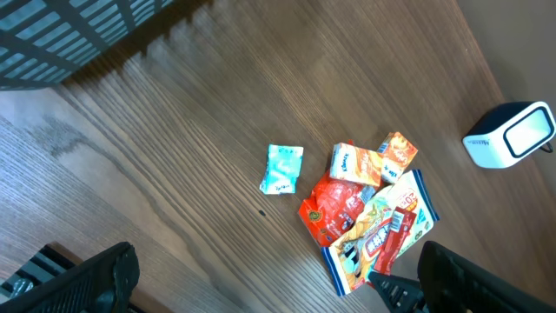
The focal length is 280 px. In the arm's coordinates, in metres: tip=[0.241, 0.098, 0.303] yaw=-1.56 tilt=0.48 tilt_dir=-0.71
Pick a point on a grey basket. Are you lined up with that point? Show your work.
Grey basket: at (56, 31)
Where the gripper would land: (204, 159)
Offset right in the image ≈ -0.113 m
Offset up in the image ≈ 0.113 m
Image right, in the arm's axes = (cos(yaw), sin(yaw)) = (cos(-1.56), sin(-1.56)) = (0.011, -1.000)
Image up, in the arm's axes = (-sin(yaw), cos(yaw)) = (1.000, 0.011)
Move = offset right × image right + offset up × image up = -0.113 × (0.011, -1.000) + 0.113 × (1.000, 0.011) = (0.112, 0.114) m
New position = tip + move = (0.241, 0.098) + (0.112, 0.114) = (0.353, 0.212) m
Distance to move = √(0.112² + 0.114²) = 0.160 m
Lined up (within 0.02 m)? 0.160 ≥ 0.02, so no
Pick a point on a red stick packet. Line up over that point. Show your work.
Red stick packet: at (404, 216)
Where the gripper would land: (204, 159)
Offset right in the image ≈ 0.323 m
Offset up in the image ≈ -0.103 m
Image right, in the arm's axes = (cos(yaw), sin(yaw)) = (cos(-1.56), sin(-1.56)) = (0.011, -1.000)
Image up, in the arm's axes = (-sin(yaw), cos(yaw)) = (1.000, 0.011)
Move = offset right × image right + offset up × image up = 0.323 × (0.011, -1.000) + (-0.103) × (1.000, 0.011) = (-0.099, -0.324) m
New position = tip + move = (0.241, 0.098) + (-0.099, -0.324) = (0.142, -0.226) m
Distance to move = √((-0.099)² + (-0.324)²) = 0.339 m
Lined up before the move (within 0.02 m)? 0.339 ≥ 0.02, so no
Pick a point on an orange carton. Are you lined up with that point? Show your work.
Orange carton: at (398, 150)
Where the gripper would land: (204, 159)
Offset right in the image ≈ 0.311 m
Offset up in the image ≈ 0.009 m
Image right, in the arm's axes = (cos(yaw), sin(yaw)) = (cos(-1.56), sin(-1.56)) = (0.011, -1.000)
Image up, in the arm's axes = (-sin(yaw), cos(yaw)) = (1.000, 0.011)
Move = offset right × image right + offset up × image up = 0.311 × (0.011, -1.000) + 0.009 × (1.000, 0.011) = (0.012, -0.311) m
New position = tip + move = (0.241, 0.098) + (0.012, -0.311) = (0.253, -0.213) m
Distance to move = √(0.012² + (-0.311)²) = 0.311 m
Lined up (within 0.02 m)? 0.311 ≥ 0.02, so no
